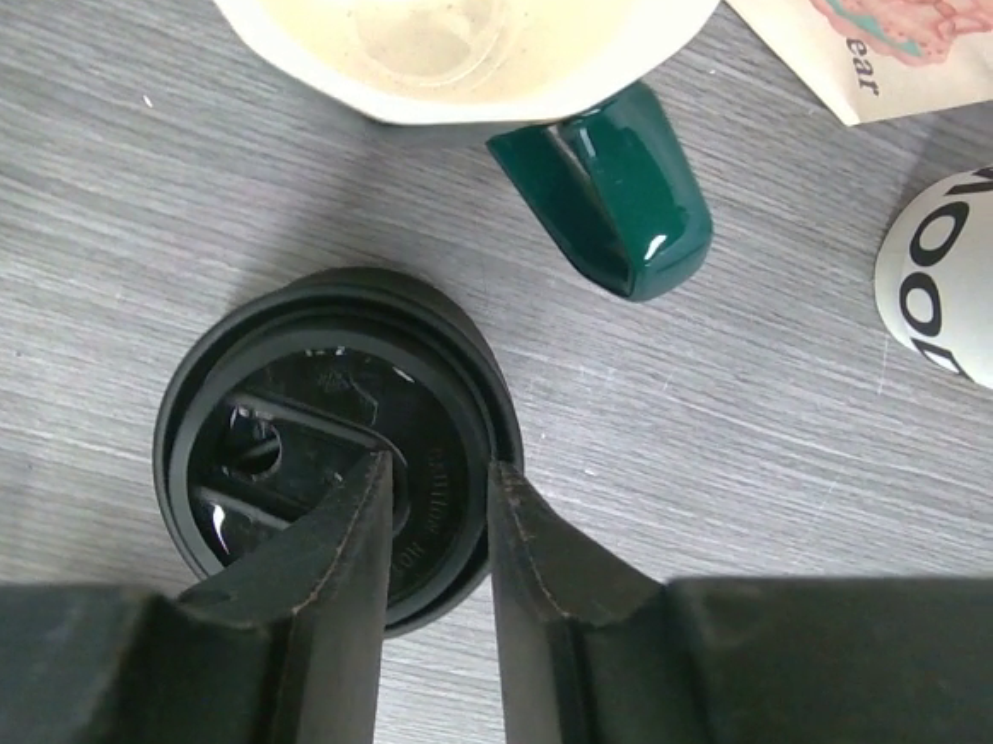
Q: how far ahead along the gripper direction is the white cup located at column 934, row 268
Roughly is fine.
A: 7 cm
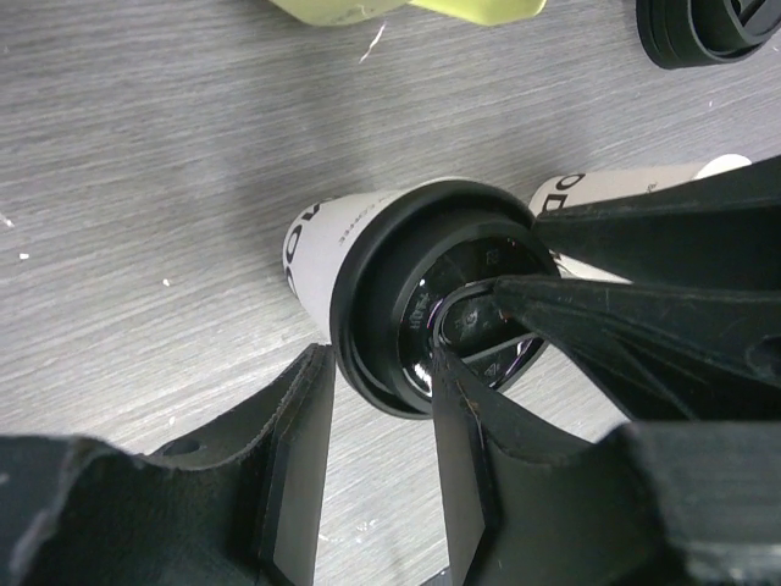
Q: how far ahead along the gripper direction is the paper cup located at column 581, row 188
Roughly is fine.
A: 15 cm
